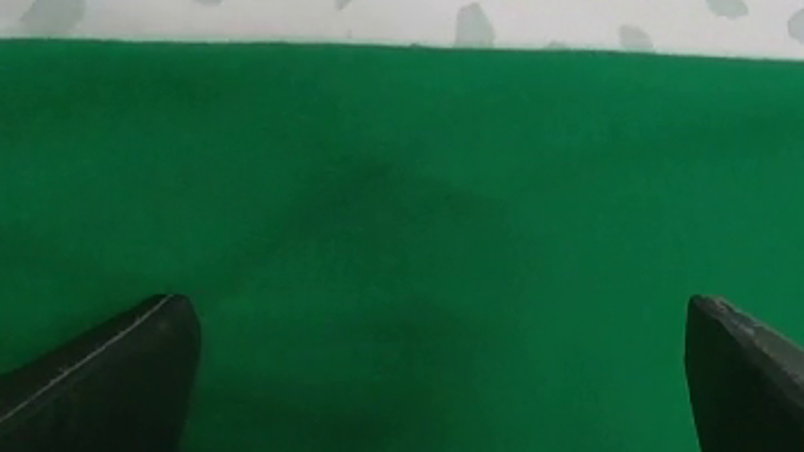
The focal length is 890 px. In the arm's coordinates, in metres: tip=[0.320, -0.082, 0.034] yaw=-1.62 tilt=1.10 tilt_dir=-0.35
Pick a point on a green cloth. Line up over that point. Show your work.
Green cloth: at (441, 256)
Where the gripper would land: (390, 321)
Error right in the picture ≈ 0.010 m
Error up in the picture ≈ 0.013 m
Picture right, in the arm's axes = (cos(yaw), sin(yaw)) = (cos(-1.62), sin(-1.62)) = (-0.049, -0.999)
Picture up, in the arm's axes = (-sin(yaw), cos(yaw)) = (0.999, -0.049)
Move = error right × picture right + error up × picture up = 0.010 × (-0.049, -0.999) + 0.013 × (0.999, -0.049) = (0.012, -0.011) m
Goal = tip + move = (0.320, -0.082) + (0.012, -0.011) = (0.332, -0.093) m
Length of the move = √(0.012² + (-0.011)²) = 0.016 m
Lined up already (within 0.02 m)? 0.016 < 0.02, so yes
